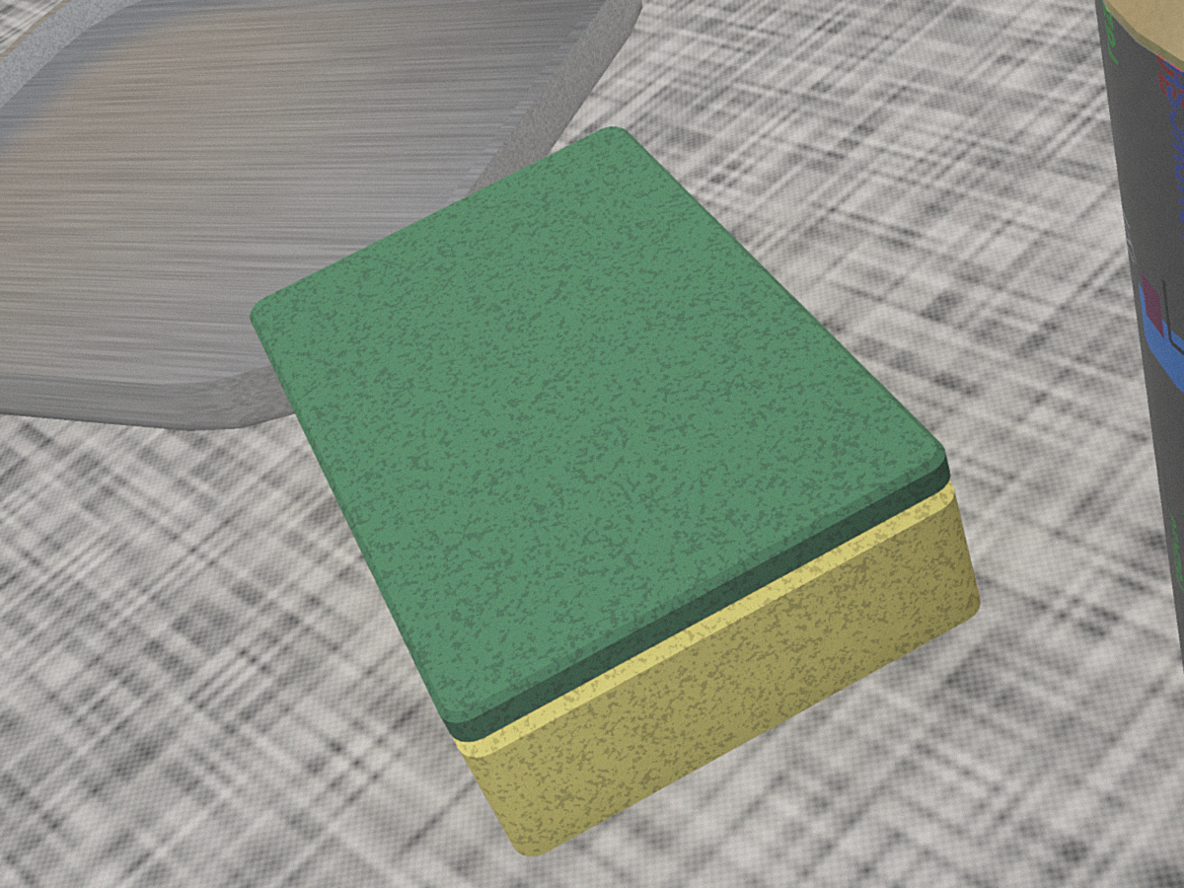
what is distance of the surface at (794,689) to the camera
Give it in m.
=> 0.238 meters.
what is distance of the surface at (733,654) to the camera
Give it in m.
=> 0.230 meters.
what is distance of the surface at (1175,274) to the camera
Give it in m.
=> 0.163 meters.
what is distance of the sponge at (612,481) to the camera
Give it in m.
=> 0.241 meters.
